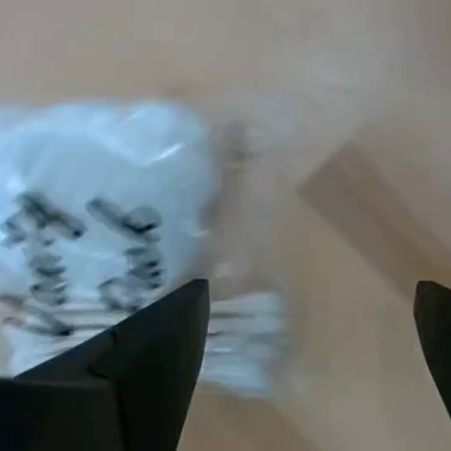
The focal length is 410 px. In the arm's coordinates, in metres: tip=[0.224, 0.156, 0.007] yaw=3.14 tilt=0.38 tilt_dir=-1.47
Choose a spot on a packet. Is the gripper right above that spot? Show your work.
Packet: at (74, 238)
Going straight down, the gripper lands at: (310, 287)
Error right in the picture ≈ -0.064 m
Error up in the picture ≈ 0.015 m
Picture right, in the arm's axes = (cos(yaw), sin(yaw)) = (cos(3.14), sin(3.14)) = (-1.000, 0.002)
Picture up, in the arm's axes = (-sin(yaw), cos(yaw)) = (-0.002, -1.000)
Move = error right × picture right + error up × picture up = -0.064 × (-1.000, 0.002) + 0.015 × (-0.002, -1.000) = (0.064, -0.015) m
Goal = tip + move = (0.224, 0.156) + (0.064, -0.015) = (0.288, 0.141) m
Length of the move = √(0.064² + (-0.015)²) = 0.066 m
Lined up (within 0.02 m)? 0.066 ≥ 0.02, so no
